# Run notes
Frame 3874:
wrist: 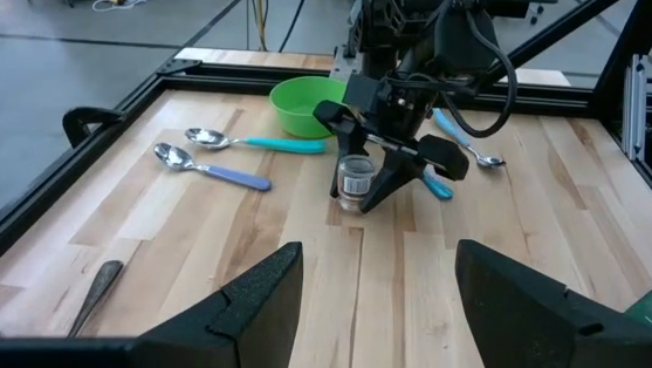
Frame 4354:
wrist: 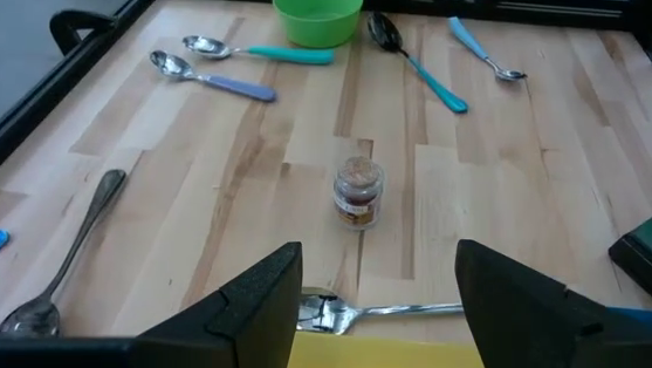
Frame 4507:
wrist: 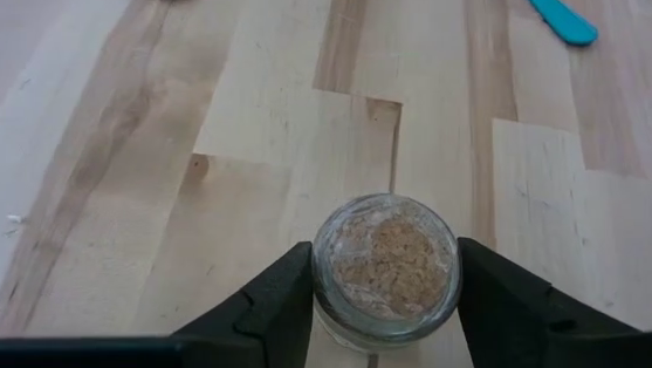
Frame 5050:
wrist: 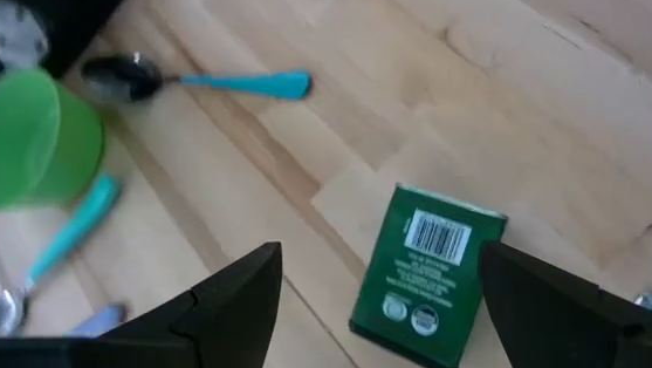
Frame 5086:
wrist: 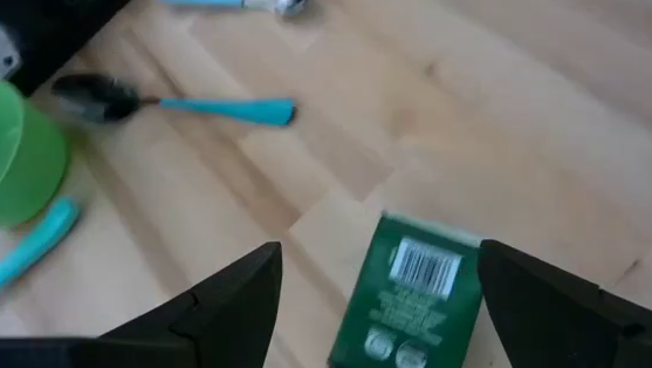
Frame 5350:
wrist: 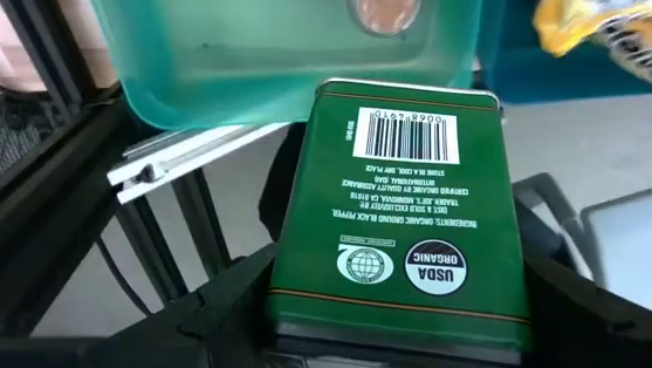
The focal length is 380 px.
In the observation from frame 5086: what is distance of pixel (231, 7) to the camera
approx. 31.9 centimetres
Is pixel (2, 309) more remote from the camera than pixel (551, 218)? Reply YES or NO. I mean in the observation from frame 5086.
YES
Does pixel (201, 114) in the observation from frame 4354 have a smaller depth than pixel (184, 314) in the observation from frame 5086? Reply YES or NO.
NO
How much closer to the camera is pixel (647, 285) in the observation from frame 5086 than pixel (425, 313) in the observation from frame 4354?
10.8 centimetres
